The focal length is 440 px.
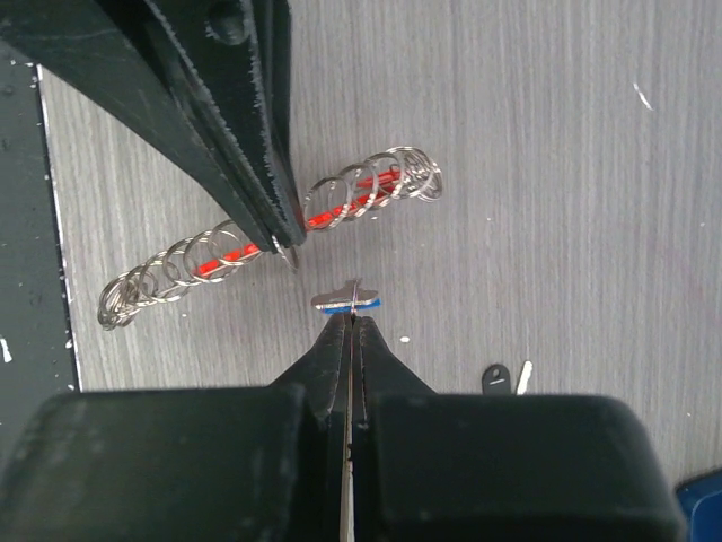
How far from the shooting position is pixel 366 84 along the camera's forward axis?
0.259 m

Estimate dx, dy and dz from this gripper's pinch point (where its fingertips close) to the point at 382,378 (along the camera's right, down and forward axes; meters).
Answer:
(0.007, 0.004, -0.061)

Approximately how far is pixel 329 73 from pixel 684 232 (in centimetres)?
28.7

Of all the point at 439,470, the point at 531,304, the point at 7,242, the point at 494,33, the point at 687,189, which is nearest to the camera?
the point at 439,470

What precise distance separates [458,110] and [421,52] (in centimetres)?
4.1

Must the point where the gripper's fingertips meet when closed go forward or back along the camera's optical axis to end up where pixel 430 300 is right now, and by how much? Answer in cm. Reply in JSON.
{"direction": "forward", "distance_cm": 13.7}

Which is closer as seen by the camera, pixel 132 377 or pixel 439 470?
pixel 439 470

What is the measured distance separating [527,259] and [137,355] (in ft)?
0.823

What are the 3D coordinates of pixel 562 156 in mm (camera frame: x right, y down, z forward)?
(135, -77, 298)

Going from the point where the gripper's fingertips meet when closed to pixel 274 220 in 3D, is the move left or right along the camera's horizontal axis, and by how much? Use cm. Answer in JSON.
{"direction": "left", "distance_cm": 2.4}

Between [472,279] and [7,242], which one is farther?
[472,279]

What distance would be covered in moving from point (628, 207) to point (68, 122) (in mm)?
356

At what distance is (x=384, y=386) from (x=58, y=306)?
0.223 metres

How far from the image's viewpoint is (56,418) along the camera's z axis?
1.29 inches

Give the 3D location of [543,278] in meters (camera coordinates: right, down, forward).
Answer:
(0.125, 0.005, 0.305)

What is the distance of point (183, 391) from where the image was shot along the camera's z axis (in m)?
0.035

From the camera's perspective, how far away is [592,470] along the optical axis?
0.031m

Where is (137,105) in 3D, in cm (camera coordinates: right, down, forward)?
(-4.9, -3.6, 9.5)

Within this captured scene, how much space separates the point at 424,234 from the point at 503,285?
0.067 metres

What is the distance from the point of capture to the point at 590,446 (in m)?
0.032

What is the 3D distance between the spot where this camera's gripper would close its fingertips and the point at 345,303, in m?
0.008

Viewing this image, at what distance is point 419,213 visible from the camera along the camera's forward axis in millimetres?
277

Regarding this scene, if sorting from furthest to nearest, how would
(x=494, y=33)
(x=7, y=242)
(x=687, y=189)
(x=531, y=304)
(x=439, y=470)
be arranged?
(x=687, y=189)
(x=531, y=304)
(x=494, y=33)
(x=7, y=242)
(x=439, y=470)

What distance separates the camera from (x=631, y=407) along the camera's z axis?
1.113ft

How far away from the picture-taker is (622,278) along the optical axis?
322 millimetres

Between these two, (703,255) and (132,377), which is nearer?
(132,377)

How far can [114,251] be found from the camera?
0.236 m
